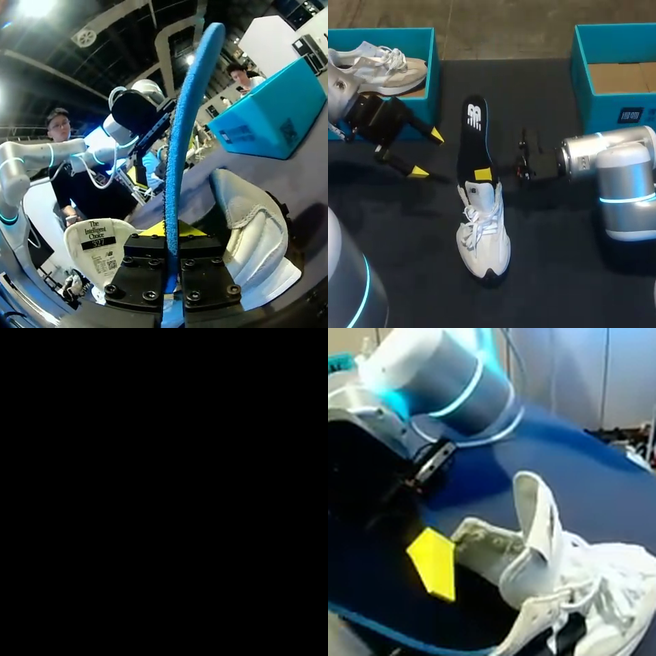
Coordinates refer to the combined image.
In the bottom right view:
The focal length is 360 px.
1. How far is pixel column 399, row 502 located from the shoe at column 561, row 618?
136 mm
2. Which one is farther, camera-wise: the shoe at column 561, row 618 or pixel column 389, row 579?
the shoe at column 561, row 618
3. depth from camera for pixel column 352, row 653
162 mm
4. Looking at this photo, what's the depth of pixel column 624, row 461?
616 mm
